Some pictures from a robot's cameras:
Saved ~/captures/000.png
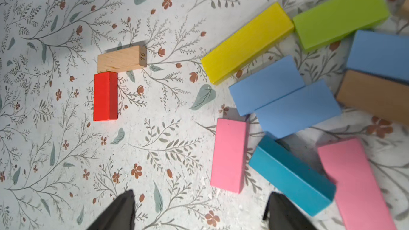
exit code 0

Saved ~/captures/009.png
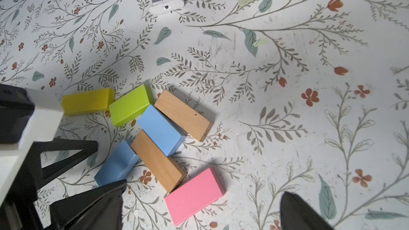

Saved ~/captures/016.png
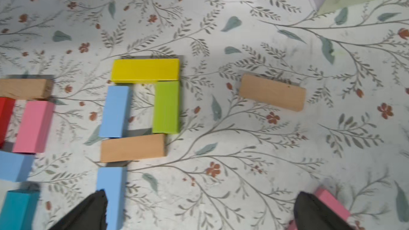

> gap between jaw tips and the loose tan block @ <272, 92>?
17.2 centimeters
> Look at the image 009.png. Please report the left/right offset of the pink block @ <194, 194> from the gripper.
left by 1.1 centimeters
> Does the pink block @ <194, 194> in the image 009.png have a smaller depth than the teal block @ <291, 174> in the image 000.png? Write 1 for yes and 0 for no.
0
